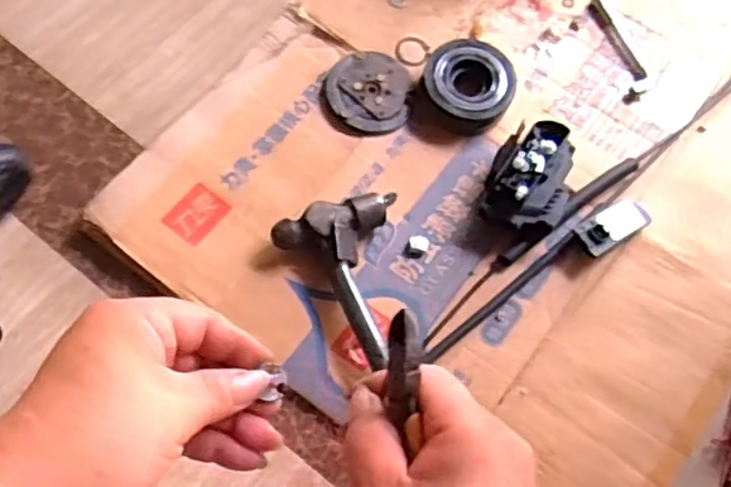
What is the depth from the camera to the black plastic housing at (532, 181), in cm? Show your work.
Edges: (522, 124), (522, 229)
Physical size parallel to the image plane ≈ 11.3 cm
Apparent size = 229 − 124 = 105 px
Focal length ≈ 720 px
Depth = focal length × physical size / apparent size = 720 × 11.3 / 105 = 77.5 cm
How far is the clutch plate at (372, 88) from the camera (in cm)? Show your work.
Edges: (321, 89), (412, 89)
Physical size parallel to the image plane ≈ 10.4 cm
Apparent size = 412 − 321 = 91 px
Depth = focal length × physical size / apparent size = 720 × 10.4 / 91 = 82.3 cm
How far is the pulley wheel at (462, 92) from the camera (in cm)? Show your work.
Edges: (420, 84), (516, 84)
Physical size parallel to the image plane ≈ 11.0 cm
Apparent size = 516 − 420 = 96 px
Depth = focal length × physical size / apparent size = 720 × 11.0 / 96 = 82.5 cm
